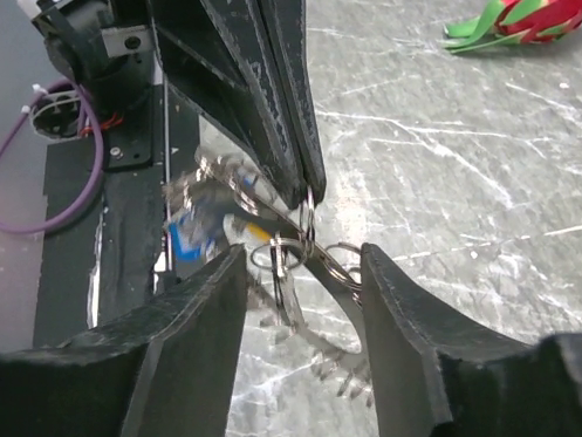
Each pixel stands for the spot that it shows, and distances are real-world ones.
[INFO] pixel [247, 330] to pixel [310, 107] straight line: 0.310 m.
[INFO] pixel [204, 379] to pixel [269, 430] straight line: 0.313 m.
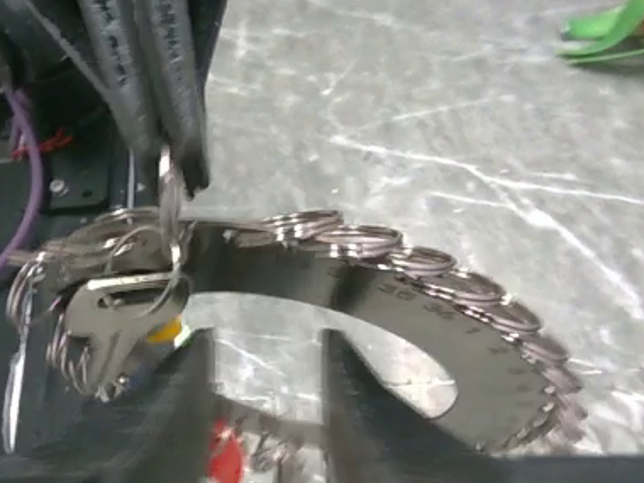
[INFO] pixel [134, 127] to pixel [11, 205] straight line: 0.424 m.
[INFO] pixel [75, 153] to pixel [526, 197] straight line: 0.339 m.
